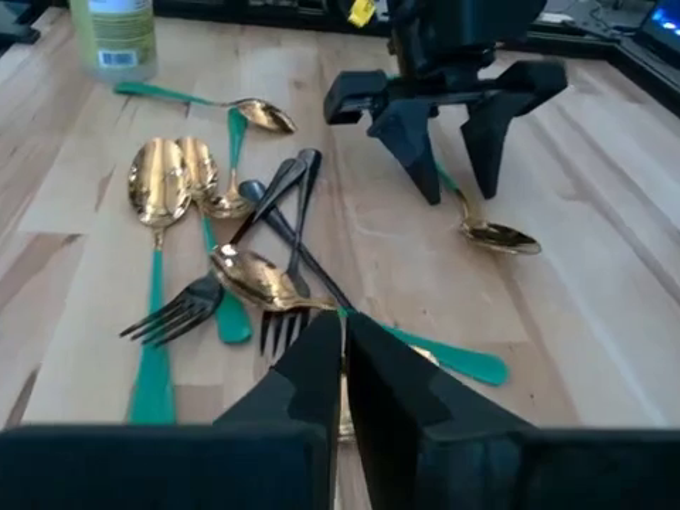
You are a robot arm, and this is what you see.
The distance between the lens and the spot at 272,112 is 0.395 m.
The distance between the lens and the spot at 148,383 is 0.211 m.
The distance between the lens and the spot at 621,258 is 0.349 m.
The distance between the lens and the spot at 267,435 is 0.034 m.
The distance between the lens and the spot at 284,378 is 0.071 m.
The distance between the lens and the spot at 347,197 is 0.344 m.
